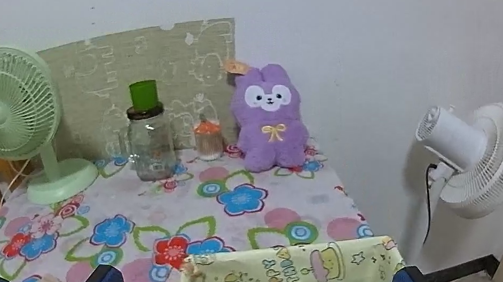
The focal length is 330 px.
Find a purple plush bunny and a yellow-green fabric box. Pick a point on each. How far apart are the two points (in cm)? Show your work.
Purple plush bunny: at (271, 120), depth ≈ 60.5 cm
Yellow-green fabric box: at (297, 269), depth ≈ 29.5 cm
Gap in the image plane ≈ 19.0 cm
Depth gap = 60.5 − 29.5 = 31.0 cm
Total distance = √(gap in the image plane² + depth gap²) = √(19.0² + 31.0²) = 36.4 cm
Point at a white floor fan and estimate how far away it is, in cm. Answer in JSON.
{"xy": [473, 157], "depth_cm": 61.6}
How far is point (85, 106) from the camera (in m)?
0.66
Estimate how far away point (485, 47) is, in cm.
69.1
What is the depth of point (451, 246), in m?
1.07
